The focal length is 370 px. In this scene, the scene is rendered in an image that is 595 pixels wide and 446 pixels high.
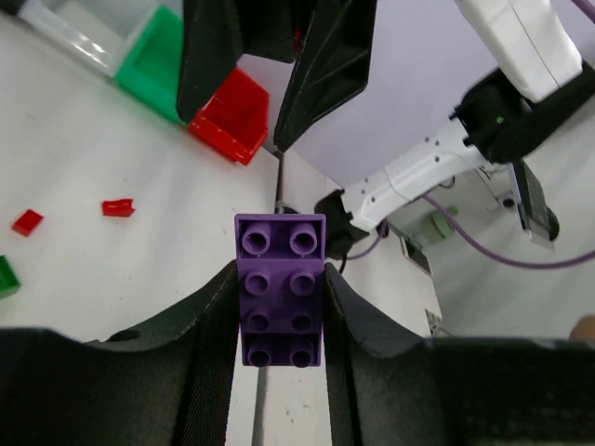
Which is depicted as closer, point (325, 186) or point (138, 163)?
point (138, 163)

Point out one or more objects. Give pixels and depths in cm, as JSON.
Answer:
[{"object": "green container", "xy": [153, 60], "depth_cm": 63.8}, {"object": "white bin", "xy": [70, 32], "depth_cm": 47.7}, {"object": "purple brick", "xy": [280, 288], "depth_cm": 13.0}]

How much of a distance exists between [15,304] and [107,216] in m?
0.137

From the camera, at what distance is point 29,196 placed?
0.375m

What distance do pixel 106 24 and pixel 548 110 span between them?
2.146 feet

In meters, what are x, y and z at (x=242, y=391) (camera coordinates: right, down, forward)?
(-0.066, 0.202, 0.440)

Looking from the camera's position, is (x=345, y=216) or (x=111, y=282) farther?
(x=345, y=216)

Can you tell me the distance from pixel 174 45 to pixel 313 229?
2.096 feet

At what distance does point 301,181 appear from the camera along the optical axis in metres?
0.796

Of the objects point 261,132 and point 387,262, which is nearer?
point 261,132

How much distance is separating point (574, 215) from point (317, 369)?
41.24 inches

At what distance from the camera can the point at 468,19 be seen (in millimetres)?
318

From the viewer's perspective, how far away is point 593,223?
3.759 ft

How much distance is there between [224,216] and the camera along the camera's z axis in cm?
57.4

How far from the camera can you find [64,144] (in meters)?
0.433

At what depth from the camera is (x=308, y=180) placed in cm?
82.0

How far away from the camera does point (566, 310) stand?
1.494 meters

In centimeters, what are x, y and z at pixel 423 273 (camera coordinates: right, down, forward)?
(37.6, 14.3, 107.2)
